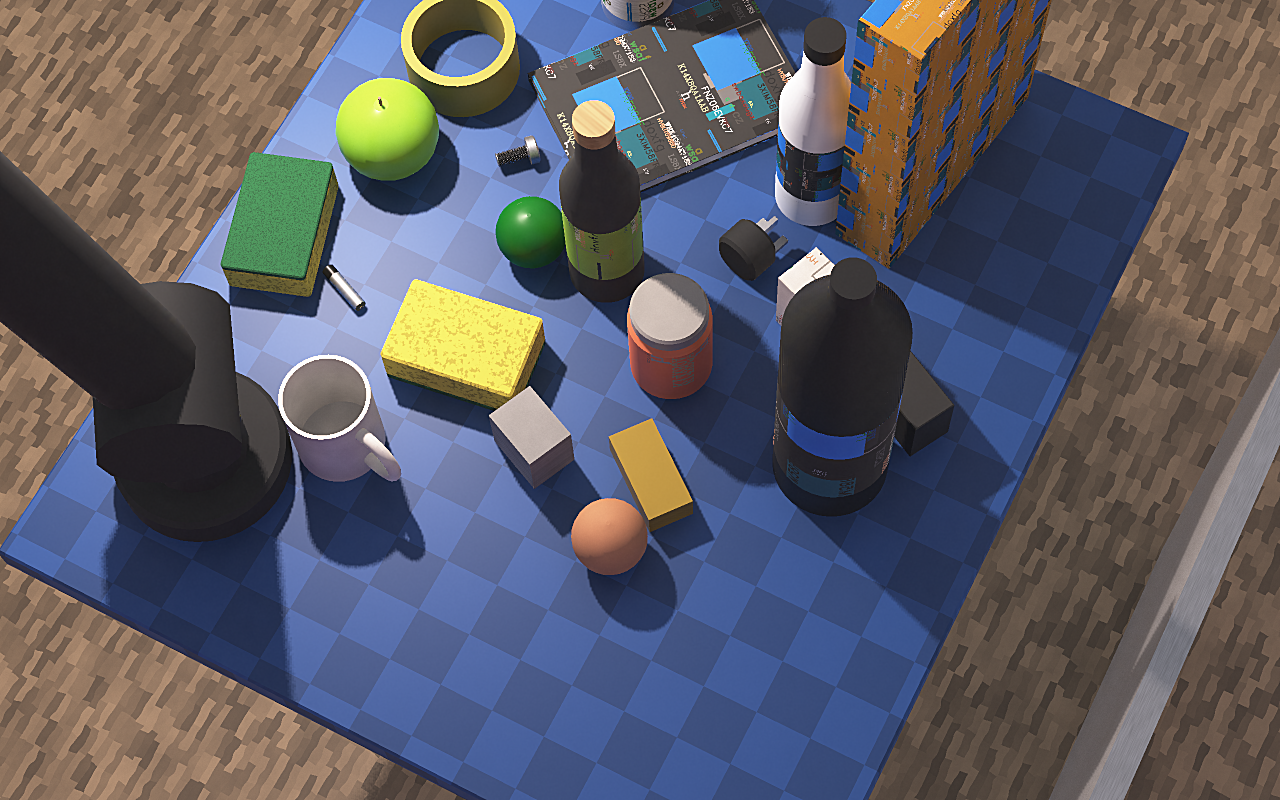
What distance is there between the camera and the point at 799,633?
167.8 centimetres

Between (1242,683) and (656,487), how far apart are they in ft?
3.539

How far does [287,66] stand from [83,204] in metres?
0.310

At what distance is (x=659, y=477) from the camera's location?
1.703 m

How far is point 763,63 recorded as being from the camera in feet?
6.107

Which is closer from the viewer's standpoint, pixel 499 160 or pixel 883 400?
pixel 883 400

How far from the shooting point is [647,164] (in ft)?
5.992

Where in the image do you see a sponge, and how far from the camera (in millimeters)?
[280, 224], 1788 millimeters

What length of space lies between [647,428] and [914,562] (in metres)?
0.224

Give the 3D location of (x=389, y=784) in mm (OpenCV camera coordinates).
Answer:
(-276, 423, 2500)

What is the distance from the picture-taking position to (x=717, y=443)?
1741 mm

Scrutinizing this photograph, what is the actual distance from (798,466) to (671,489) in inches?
4.17

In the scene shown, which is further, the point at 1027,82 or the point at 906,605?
the point at 1027,82

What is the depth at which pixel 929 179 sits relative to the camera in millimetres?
1733

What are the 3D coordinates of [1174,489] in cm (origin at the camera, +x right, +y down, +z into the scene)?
(61.5, 10.3, 261.4)

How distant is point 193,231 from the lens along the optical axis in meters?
2.786

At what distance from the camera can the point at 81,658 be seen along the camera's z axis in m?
2.569

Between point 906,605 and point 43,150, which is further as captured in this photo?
point 43,150

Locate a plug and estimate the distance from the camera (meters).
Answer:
[750,247], 1.759 meters
